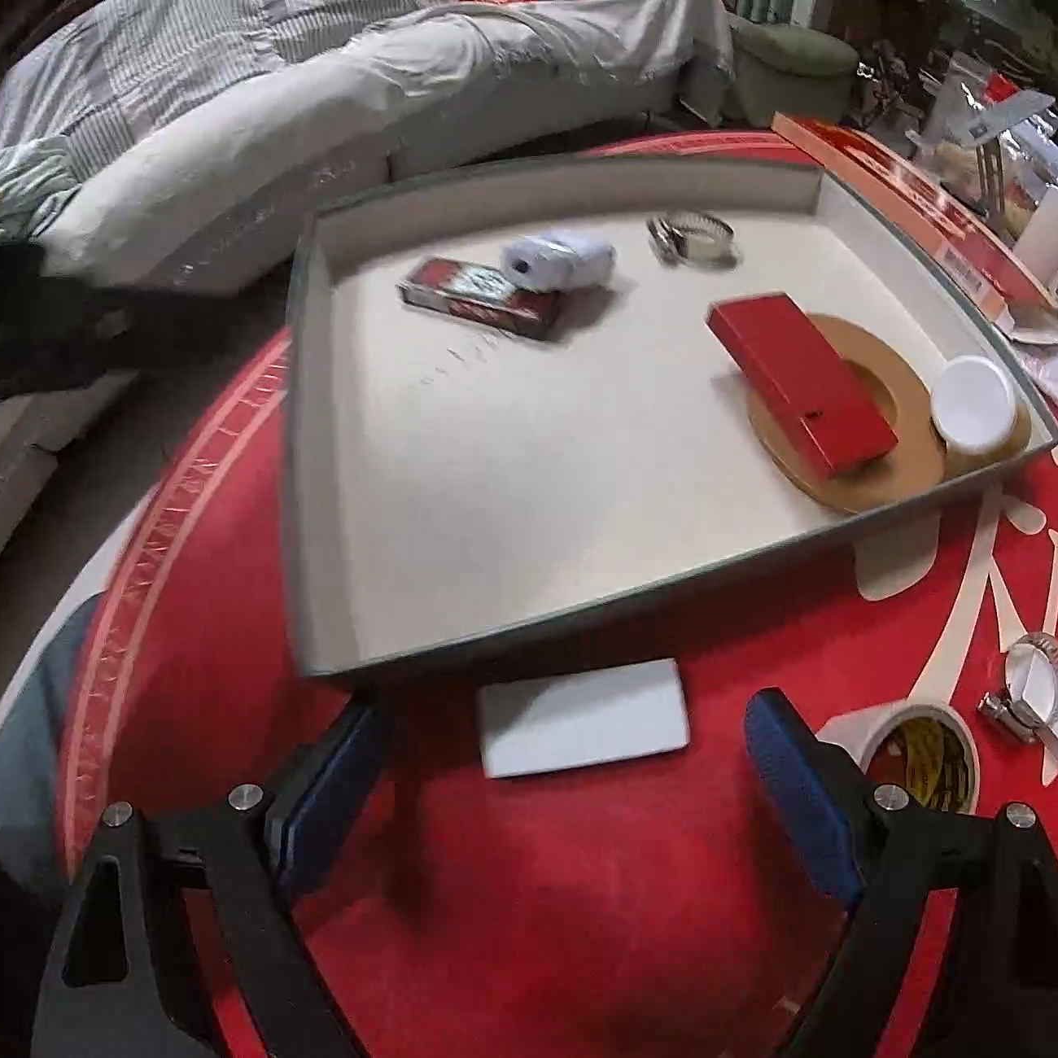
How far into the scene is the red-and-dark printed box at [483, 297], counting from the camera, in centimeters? 16.5 cm
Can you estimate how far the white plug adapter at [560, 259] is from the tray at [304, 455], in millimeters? 107 mm
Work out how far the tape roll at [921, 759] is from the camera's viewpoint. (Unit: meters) 0.110 m
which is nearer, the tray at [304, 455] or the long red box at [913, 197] the tray
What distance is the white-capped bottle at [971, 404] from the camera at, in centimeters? 12.3 cm
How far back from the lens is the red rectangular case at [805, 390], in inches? 5.1 in
